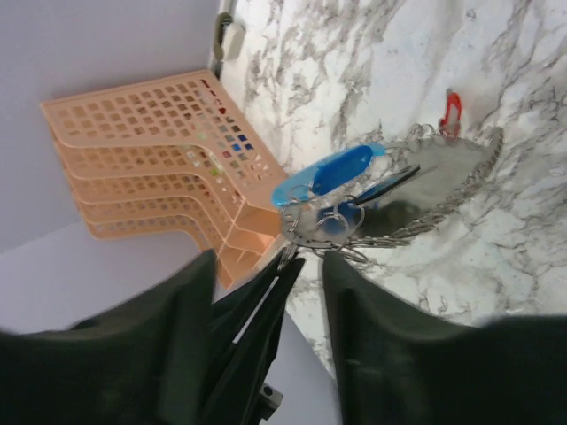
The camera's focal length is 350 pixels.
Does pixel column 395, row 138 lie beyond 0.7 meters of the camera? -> no
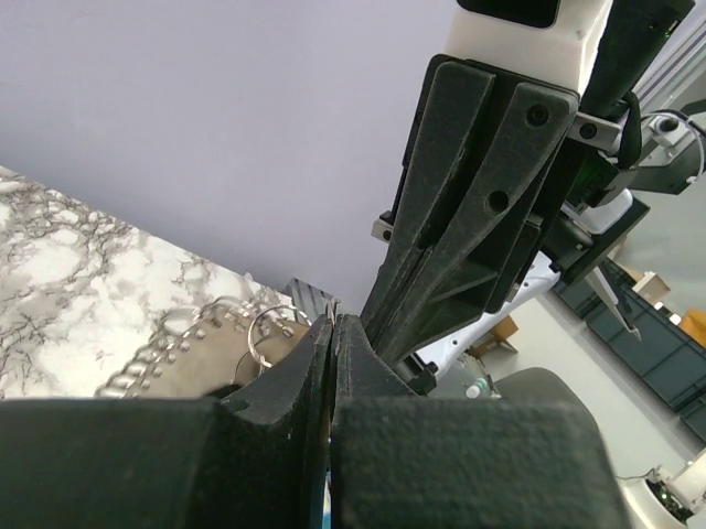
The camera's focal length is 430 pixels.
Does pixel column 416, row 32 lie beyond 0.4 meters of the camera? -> yes
